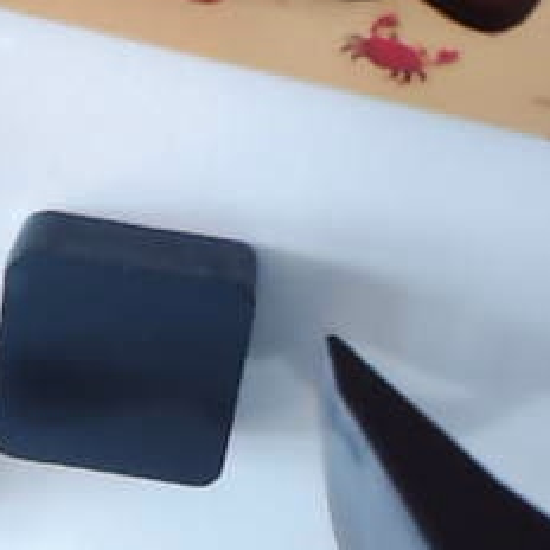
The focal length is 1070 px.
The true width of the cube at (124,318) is 3.1 cm.
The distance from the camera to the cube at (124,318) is 13.5 cm.
